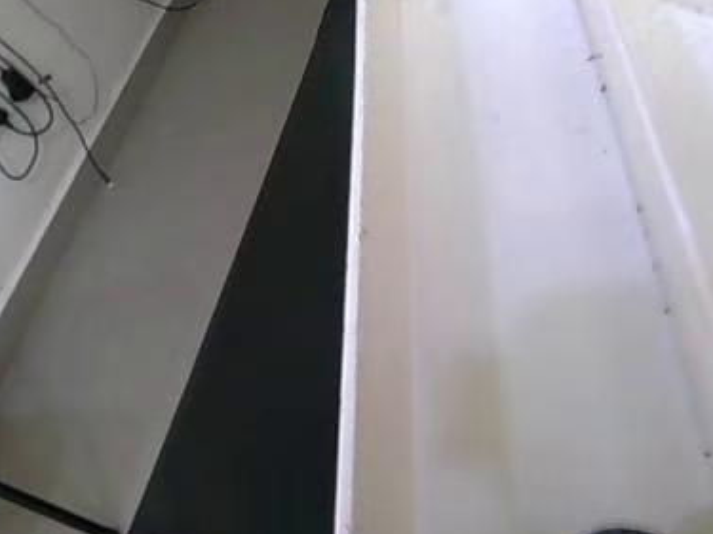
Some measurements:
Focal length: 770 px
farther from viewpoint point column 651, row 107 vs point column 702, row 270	point column 651, row 107
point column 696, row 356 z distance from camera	14 centimeters
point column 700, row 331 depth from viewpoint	14 centimeters
